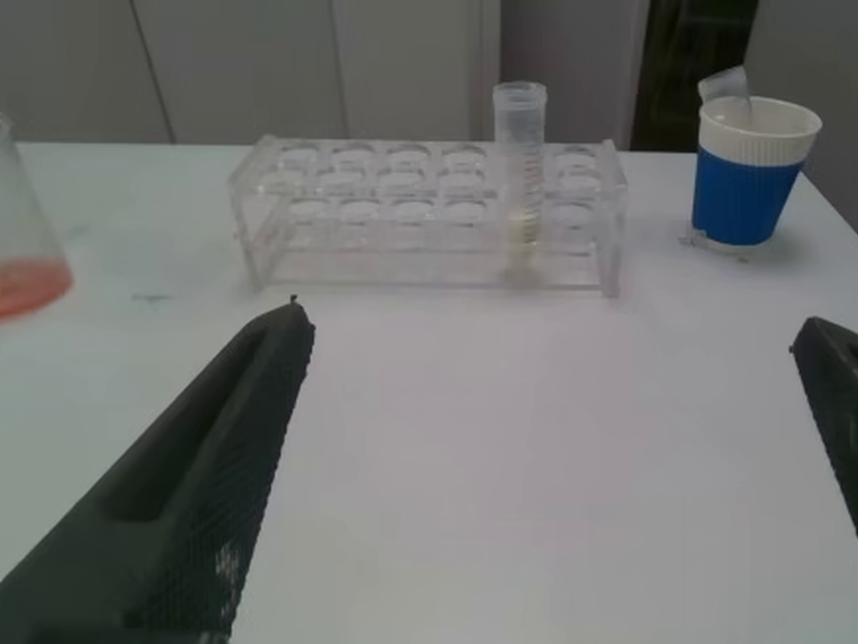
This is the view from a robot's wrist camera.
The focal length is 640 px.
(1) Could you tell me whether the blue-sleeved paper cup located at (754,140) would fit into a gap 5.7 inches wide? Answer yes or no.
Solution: Yes
